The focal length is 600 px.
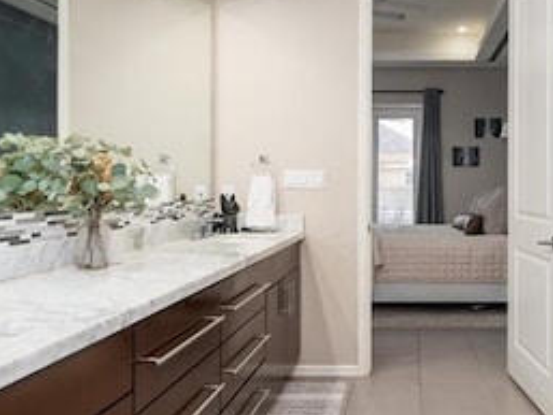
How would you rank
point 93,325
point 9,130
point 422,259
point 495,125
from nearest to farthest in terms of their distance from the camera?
point 93,325, point 9,130, point 422,259, point 495,125

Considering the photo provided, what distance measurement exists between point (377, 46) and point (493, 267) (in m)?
3.73

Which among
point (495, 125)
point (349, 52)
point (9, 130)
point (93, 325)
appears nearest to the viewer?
point (93, 325)

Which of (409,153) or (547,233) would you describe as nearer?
(547,233)

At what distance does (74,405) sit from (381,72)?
7.42 metres

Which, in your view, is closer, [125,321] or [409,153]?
[125,321]

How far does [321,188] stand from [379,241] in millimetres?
1660

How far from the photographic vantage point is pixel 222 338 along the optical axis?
2.25 meters

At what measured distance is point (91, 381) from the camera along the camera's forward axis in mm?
1411

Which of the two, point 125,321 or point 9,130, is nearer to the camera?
point 125,321

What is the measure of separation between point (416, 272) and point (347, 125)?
1.93 metres

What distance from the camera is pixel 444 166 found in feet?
26.4

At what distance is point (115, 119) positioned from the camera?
2854 mm

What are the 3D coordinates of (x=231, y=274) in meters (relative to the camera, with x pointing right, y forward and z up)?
(-0.14, 2.30, -0.24)

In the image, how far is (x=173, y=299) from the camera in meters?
1.77

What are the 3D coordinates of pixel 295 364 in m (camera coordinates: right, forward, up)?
(0.15, 3.66, -0.92)

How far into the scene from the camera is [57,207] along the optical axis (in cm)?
230

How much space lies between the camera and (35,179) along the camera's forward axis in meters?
2.19

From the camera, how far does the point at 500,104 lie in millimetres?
7853

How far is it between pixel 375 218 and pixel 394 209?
406mm

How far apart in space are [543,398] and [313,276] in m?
1.49

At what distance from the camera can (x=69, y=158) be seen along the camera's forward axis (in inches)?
89.1

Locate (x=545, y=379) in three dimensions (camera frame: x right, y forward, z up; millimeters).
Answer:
(1282, 2689, -830)
